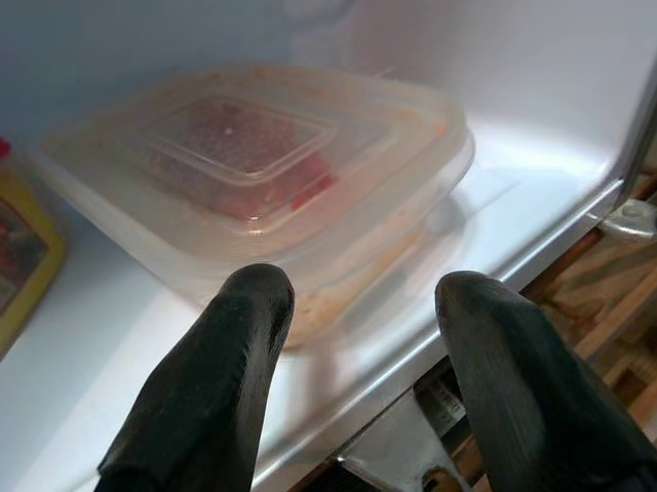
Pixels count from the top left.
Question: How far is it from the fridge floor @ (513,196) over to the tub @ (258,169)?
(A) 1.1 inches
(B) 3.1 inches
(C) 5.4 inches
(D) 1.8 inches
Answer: (C)

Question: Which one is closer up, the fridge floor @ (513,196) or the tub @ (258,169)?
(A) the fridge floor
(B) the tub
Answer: (B)

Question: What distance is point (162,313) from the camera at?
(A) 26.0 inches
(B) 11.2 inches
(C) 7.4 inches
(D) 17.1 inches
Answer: (C)

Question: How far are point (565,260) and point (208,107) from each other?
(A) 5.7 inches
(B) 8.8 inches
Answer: (B)

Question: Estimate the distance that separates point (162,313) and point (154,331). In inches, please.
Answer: 0.4 inches

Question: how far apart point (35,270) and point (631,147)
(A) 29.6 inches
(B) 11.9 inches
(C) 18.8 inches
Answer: (B)

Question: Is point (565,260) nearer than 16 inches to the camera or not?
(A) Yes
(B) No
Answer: (A)

